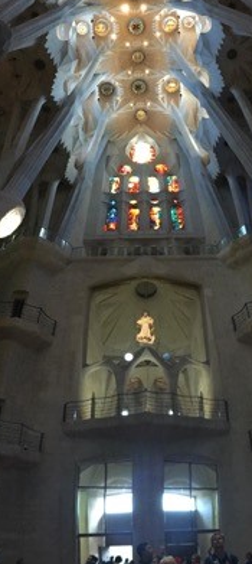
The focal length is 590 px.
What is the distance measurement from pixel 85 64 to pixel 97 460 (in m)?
18.0

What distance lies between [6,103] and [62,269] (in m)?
7.68

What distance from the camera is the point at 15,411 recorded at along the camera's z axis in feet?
73.3

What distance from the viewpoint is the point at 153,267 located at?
25774mm

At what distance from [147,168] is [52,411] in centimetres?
1559

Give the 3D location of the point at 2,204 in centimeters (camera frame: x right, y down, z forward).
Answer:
(-421, -266, 2019)

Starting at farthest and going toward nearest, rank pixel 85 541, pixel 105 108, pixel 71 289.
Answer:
pixel 105 108
pixel 71 289
pixel 85 541

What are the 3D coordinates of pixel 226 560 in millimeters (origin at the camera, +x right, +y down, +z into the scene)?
(1096, 2982, 6693)

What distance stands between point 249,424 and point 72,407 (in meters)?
6.66

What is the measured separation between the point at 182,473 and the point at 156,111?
773 inches

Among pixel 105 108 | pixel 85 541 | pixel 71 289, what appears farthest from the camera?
pixel 105 108

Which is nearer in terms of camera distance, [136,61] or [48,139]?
[48,139]

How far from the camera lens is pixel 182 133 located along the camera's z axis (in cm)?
3162

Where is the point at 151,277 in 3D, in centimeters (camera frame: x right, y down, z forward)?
(115, -21, 2618)

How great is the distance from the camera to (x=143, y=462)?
2144 centimetres

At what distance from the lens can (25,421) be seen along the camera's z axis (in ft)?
73.9

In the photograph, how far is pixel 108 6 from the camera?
27549mm

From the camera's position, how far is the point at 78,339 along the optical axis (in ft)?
81.2

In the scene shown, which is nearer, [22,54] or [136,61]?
[22,54]

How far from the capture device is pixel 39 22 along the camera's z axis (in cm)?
2069

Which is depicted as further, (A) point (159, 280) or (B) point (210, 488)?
(A) point (159, 280)

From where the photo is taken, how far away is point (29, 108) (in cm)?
2478

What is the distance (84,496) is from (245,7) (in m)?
20.1
